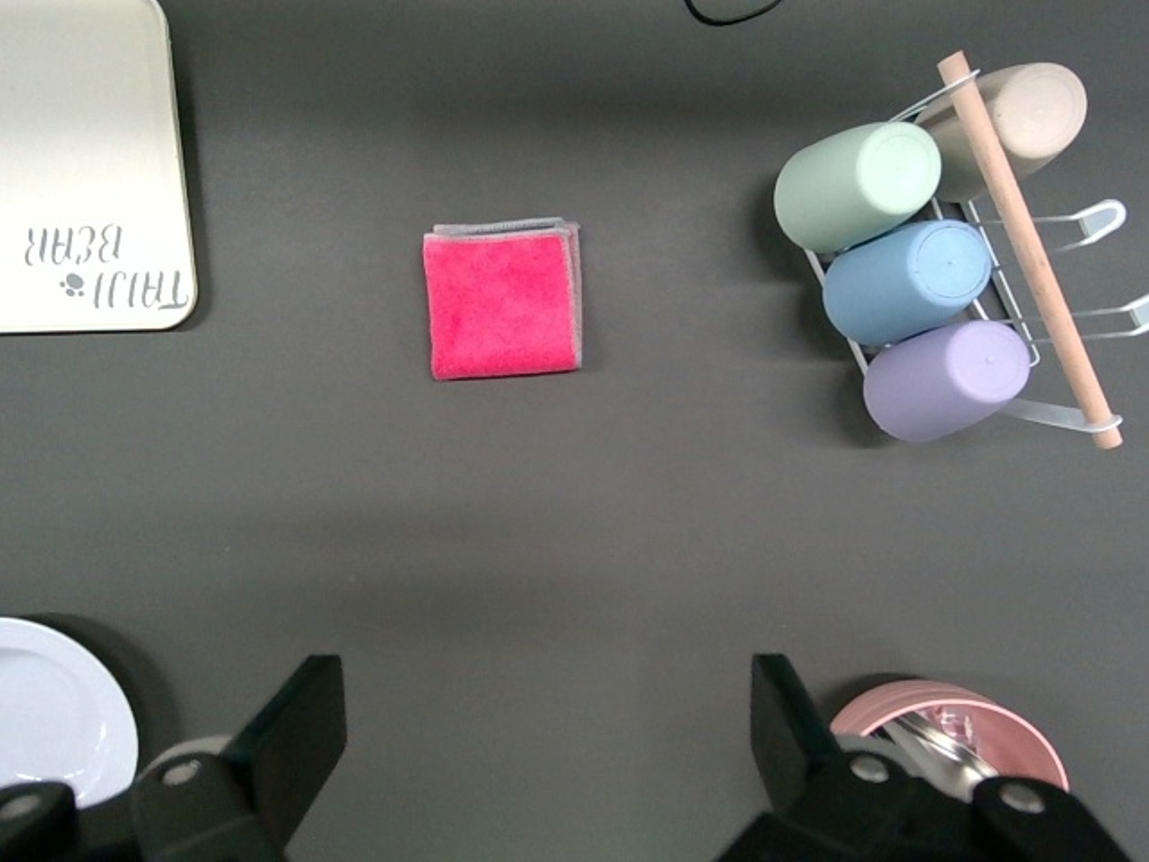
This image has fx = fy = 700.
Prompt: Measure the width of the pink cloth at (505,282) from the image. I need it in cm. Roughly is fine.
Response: 12cm

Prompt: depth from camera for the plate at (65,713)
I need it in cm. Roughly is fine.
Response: 63cm

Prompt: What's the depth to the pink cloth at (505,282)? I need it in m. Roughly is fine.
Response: 0.55m

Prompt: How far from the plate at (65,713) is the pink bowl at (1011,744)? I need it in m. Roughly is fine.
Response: 0.82m

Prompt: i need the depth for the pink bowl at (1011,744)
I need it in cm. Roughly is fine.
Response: 56cm

